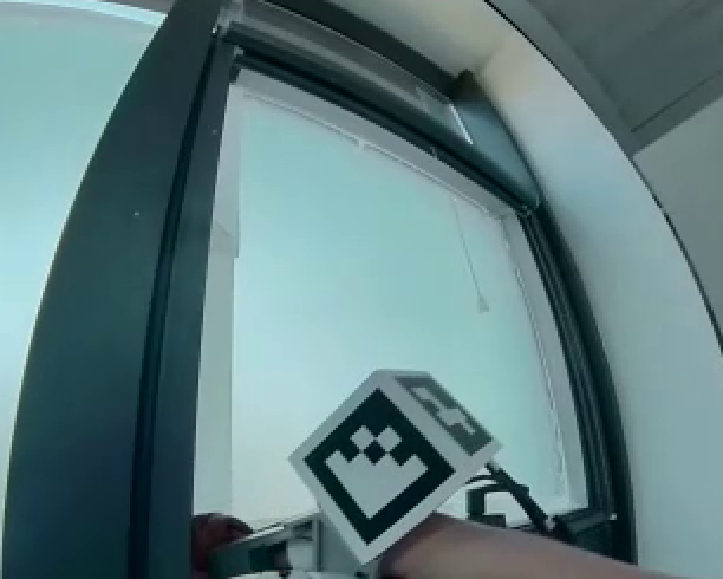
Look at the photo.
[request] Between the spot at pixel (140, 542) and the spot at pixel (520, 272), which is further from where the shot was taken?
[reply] the spot at pixel (520, 272)
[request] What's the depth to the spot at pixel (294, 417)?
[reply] 37.6 cm
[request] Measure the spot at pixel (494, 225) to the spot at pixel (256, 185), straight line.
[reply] 71.8 cm
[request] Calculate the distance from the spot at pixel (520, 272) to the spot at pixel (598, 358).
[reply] 28.7 cm
